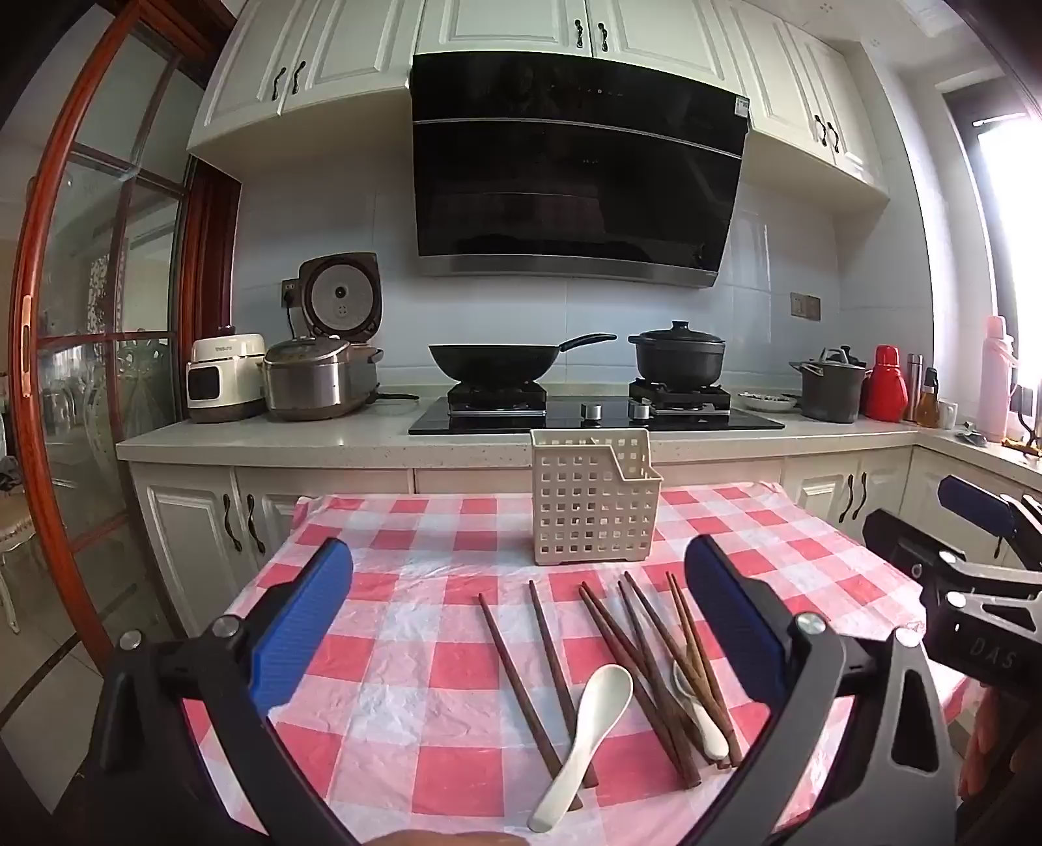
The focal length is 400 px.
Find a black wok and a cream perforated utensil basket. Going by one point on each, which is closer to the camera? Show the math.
Black wok: pixel (482, 365), depth ~ 83.6 cm
Cream perforated utensil basket: pixel (594, 483), depth ~ 42.9 cm
Depths: 42.9 < 83.6
Closer: cream perforated utensil basket
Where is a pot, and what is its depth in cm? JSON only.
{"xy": [685, 359], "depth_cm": 85.8}
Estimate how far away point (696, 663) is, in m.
0.27
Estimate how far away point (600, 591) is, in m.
0.40
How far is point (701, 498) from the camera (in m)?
0.64
